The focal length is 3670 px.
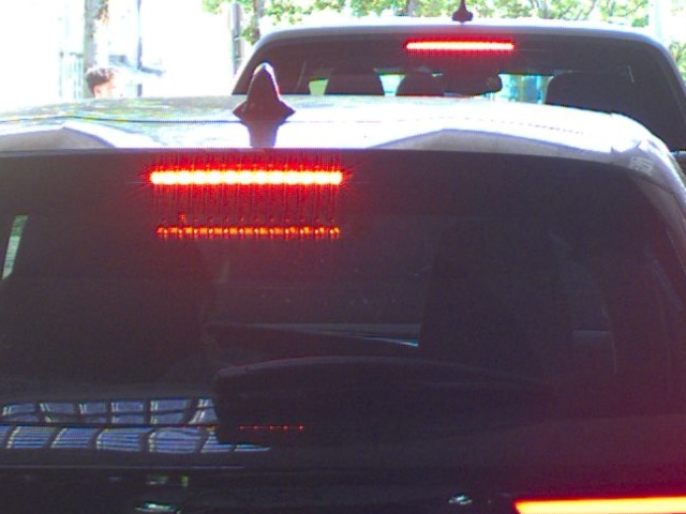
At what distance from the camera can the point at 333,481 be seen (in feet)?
14.2

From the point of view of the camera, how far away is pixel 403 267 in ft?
15.7

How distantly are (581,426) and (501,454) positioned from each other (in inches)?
4.4

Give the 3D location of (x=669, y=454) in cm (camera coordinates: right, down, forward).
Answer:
(39, 24, 442)

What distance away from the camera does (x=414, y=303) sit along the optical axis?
4565mm

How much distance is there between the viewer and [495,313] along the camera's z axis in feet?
14.8

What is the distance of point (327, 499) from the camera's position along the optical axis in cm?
430

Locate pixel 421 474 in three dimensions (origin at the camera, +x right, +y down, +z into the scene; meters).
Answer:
(0.09, 0.26, 4.35)

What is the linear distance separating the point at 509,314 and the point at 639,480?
1.23 ft

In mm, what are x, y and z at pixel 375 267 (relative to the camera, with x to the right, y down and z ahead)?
(42, 13, 4822)

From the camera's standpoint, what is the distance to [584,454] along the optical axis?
14.6ft

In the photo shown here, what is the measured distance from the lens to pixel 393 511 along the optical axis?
432 cm

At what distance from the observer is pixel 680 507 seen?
4430mm

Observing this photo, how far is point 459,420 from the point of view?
14.6 feet
